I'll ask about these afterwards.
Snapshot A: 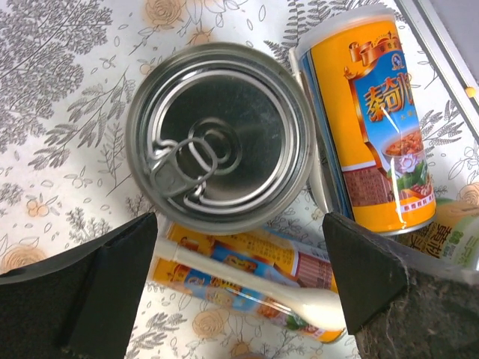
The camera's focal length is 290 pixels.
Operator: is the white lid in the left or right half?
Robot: Right
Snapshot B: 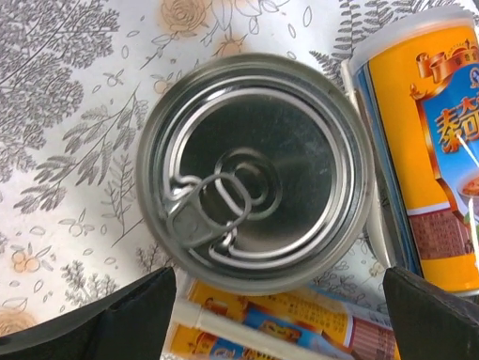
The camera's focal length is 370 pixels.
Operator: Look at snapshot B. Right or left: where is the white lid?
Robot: Right
